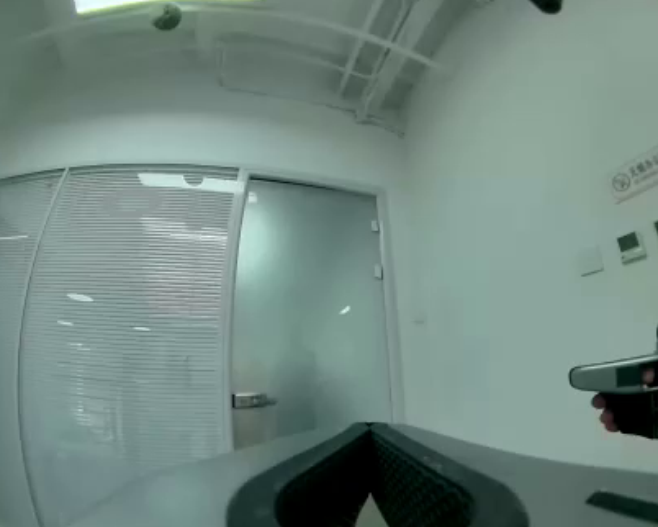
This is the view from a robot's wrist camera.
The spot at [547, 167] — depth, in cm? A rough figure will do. 73 centimeters, roughly.
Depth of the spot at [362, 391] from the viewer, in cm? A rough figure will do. It's roughly 114 centimeters from the lens.
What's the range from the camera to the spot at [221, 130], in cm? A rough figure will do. That's 142 centimeters.
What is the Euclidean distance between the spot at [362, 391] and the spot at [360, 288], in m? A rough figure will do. Best guess: 0.55 meters.
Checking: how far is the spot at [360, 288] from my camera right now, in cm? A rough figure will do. 134 centimeters from the camera.
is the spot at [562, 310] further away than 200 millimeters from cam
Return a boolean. True
